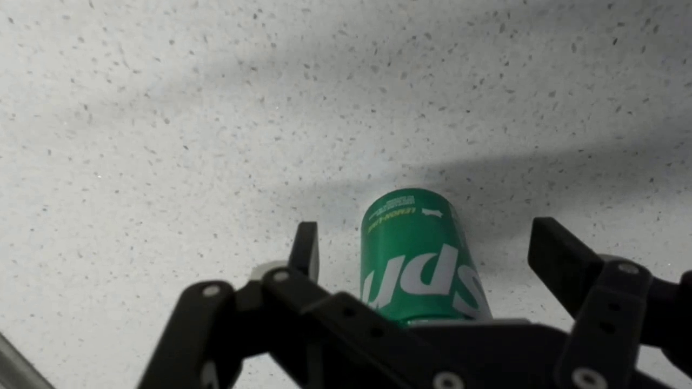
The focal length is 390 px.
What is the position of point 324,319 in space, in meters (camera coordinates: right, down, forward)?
(-0.006, 0.029, 0.088)

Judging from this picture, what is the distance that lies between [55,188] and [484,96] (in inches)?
9.68

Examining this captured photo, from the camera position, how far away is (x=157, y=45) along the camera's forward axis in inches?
7.38

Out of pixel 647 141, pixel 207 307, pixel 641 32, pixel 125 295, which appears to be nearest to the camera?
pixel 207 307

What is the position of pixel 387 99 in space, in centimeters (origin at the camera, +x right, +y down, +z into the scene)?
(1.9, -4.5, 19.7)

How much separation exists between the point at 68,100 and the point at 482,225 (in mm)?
235

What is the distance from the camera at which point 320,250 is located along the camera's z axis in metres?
0.249

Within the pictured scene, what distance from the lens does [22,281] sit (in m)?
0.272

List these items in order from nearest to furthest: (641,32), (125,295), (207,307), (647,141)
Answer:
1. (207,307)
2. (641,32)
3. (647,141)
4. (125,295)

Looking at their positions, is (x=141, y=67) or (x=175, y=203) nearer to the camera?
(x=141, y=67)

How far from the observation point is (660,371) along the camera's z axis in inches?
11.63

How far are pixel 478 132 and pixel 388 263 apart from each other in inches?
3.36

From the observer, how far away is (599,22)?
0.176 m

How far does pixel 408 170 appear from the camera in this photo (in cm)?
21.7

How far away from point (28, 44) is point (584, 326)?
0.249 meters

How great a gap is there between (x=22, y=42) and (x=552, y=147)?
0.268 m

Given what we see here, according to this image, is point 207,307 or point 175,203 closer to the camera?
point 207,307

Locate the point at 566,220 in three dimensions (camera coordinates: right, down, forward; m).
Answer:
(0.127, 0.018, 0.231)

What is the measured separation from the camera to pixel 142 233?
0.809ft

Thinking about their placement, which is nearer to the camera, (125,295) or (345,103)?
(345,103)

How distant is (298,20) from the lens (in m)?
0.179

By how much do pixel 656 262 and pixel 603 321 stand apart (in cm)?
21.2

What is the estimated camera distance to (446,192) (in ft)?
0.733
